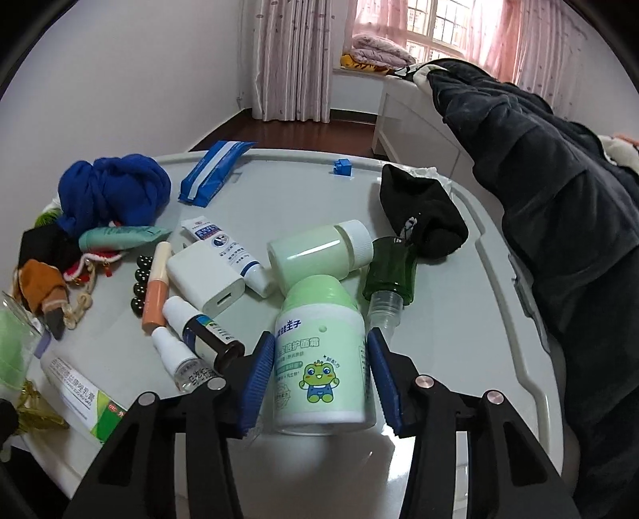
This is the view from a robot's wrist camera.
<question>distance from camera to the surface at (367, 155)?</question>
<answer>122.7 centimeters</answer>
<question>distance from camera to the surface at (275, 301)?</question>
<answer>17.1 centimeters</answer>
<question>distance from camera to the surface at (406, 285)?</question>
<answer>16.1 centimeters</answer>
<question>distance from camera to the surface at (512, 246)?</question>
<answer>23.9 centimeters</answer>
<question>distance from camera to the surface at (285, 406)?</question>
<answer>8.9 centimeters</answer>
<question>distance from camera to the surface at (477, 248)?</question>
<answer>22.4 centimeters</answer>
